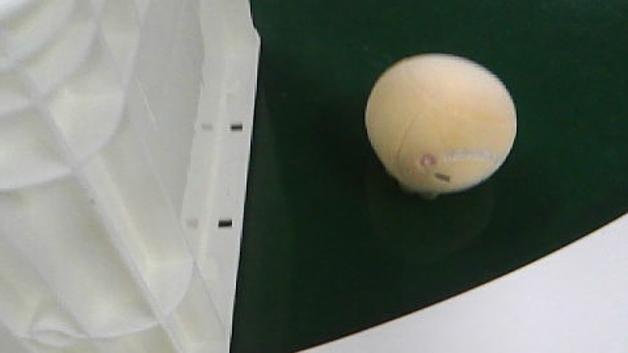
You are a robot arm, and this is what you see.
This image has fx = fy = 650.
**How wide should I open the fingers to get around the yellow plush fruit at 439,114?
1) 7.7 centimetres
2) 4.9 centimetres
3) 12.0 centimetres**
1) 7.7 centimetres

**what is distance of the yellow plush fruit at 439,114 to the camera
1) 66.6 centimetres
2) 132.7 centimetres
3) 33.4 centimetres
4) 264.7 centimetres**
3) 33.4 centimetres

